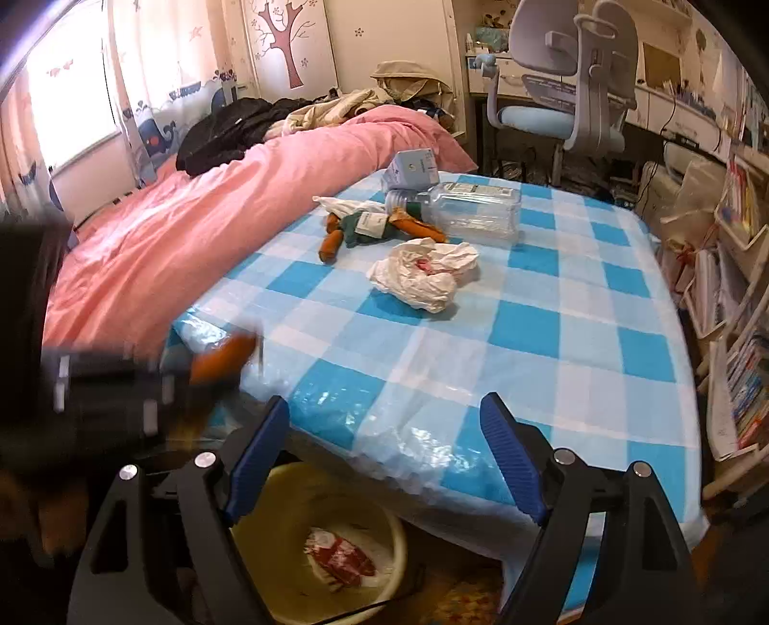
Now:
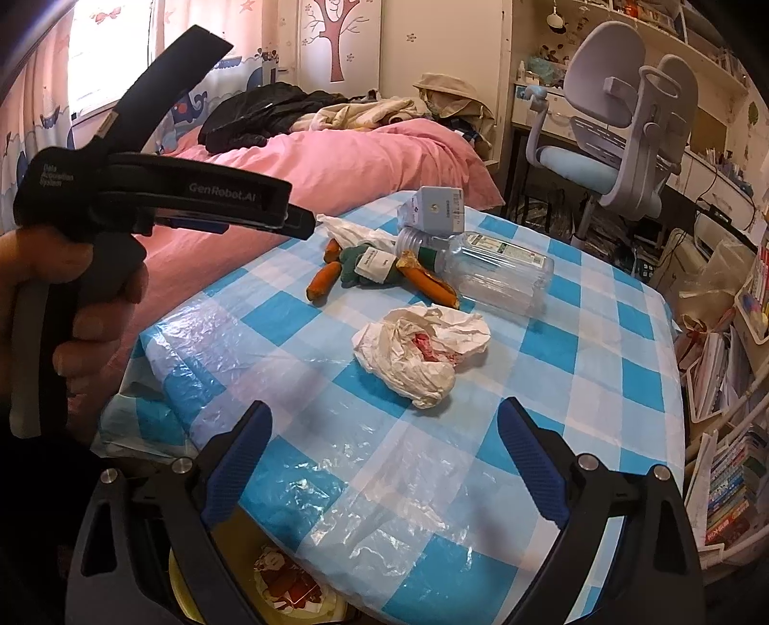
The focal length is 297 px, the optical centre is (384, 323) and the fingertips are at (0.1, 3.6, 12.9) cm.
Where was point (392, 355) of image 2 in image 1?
[402, 277]
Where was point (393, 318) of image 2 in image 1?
[396, 253]
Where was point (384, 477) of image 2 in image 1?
[415, 369]
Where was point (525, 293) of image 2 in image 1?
[502, 221]
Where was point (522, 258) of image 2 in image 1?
[492, 193]
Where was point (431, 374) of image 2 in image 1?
[436, 282]
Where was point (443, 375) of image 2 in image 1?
[445, 281]
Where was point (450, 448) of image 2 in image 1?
[465, 340]
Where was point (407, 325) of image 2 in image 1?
[408, 254]
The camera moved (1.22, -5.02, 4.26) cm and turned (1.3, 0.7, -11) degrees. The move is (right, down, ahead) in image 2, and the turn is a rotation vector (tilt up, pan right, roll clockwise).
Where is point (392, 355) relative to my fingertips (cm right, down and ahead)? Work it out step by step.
In image 1: (402, 277)
Lens distortion: small
Corrected for the turn = (402, 277) rotated by (-1.3, -0.7, 11) degrees = (406, 288)
Shift in y = 288 − 355 = -67 px
Pixels from centre = 288 − 323 = -35 px
Depth = (focal length × move down − pixels from centre × move ahead) / shift = (297 × (-5.02) − (-35) × 4.26) / (-67) = (-1490.94 − (-149.1)) / (-67) = -1341.84 / (-67) = 20.0 cm
Right of the camera = (x − centre x) × depth / focal length = (392 − 384) × 20.0 / 297 = 0.5 cm
Down from the camera = (y − centre y) × depth / focal length = (355 − 323) × 20.0 / 297 = 2.2 cm
Offset = (right, down, depth) − fingertips = (0.5, 2.2, 20.0) − (0.1, 3.6, 12.9) = (0.4, -1.4, 7.1) cm
Is that point where the fingertips would close? no
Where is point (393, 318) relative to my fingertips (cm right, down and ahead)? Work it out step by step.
In image 1: (396, 253)
Lens distortion: small
Corrected for the turn = (396, 253) rotated by (-1.3, -0.7, 11) degrees = (405, 263)
Shift in y = 263 − 318 = -55 px
Pixels from centre = 263 − 323 = -60 px
Depth = (focal length × move down − pixels from centre × move ahead) / shift = (297 × (-5.02) − (-60) × 4.26) / (-55) = (-1490.94 − (-255.6)) / (-55) = -1235.34 / (-55) = 22.5 cm
Right of the camera = (x − centre x) × depth / focal length = (393 − 384) × 22.5 / 297 = 0.7 cm
Down from the camera = (y − centre y) × depth / focal length = (318 − 323) × 22.5 / 297 = -0.4 cm
Offset = (right, down, depth) − fingertips = (0.7, -0.4, 22.5) − (0.1, 3.6, 12.9) = (0.6, -4.0, 9.6) cm
Is that point where the fingertips would close? no
